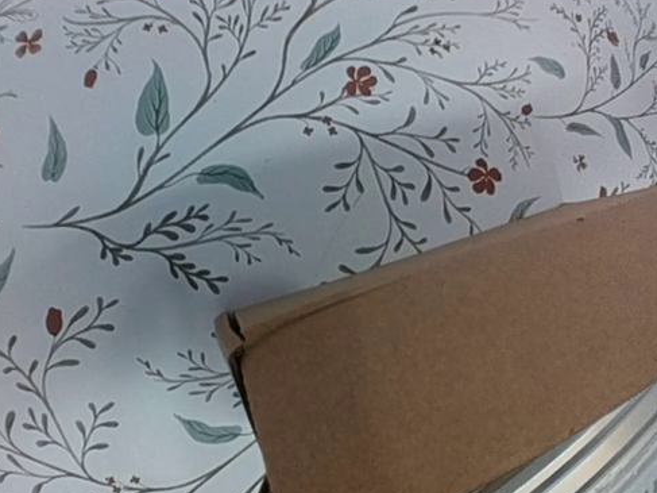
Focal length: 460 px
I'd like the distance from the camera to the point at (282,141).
18.4 centimeters
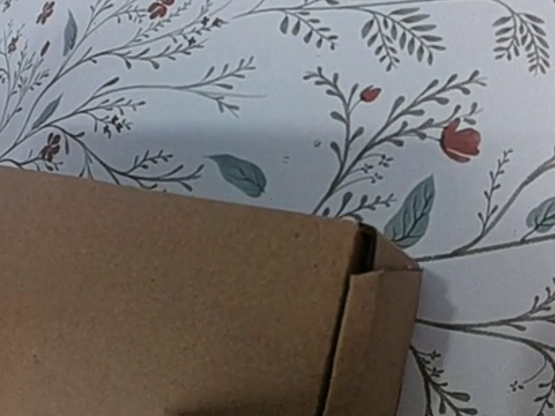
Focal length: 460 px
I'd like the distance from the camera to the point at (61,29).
22.8 centimeters
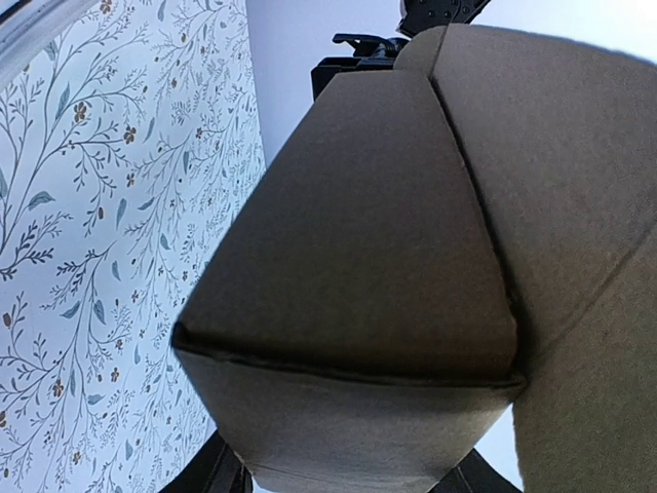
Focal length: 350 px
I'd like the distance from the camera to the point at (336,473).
6.6 centimeters
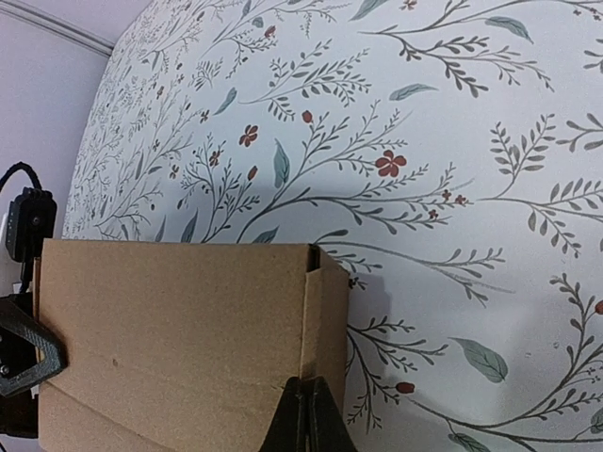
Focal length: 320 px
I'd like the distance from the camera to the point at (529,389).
9.0 centimeters
